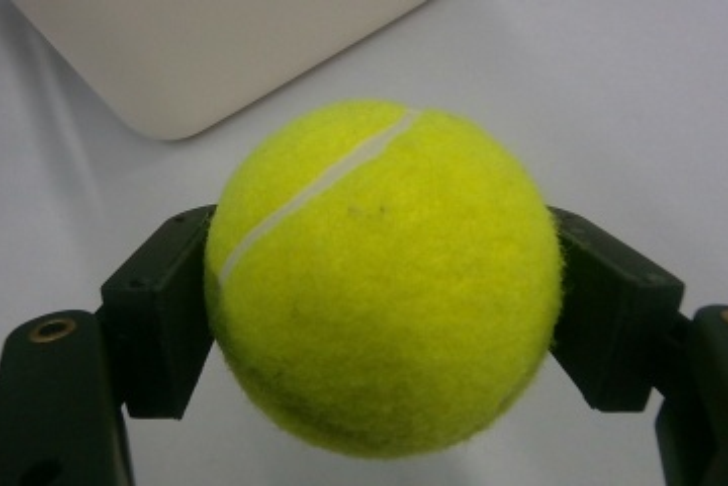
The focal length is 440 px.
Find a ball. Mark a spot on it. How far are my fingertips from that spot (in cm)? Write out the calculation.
Where the fingertips would meet: at (373, 268), depth ≈ 11.2 cm
Ball: at (383, 248), depth ≈ 6.6 cm
Ahead = object depth - fingertip depth = 6.6 - 11.2 = -4.6 cm
Right of the fingertips ≈ -0.2 cm
Down from the fingertips ≈ -0.6 cm
Distance = sqrt(ahead^2 + right^2 + down^2) = sqrt((-4.6)^2 + (-0.2)^2 + (-0.6)^2) = 4.6 cm
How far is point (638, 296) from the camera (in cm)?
7.0
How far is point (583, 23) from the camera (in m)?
0.26
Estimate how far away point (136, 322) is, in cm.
7.1
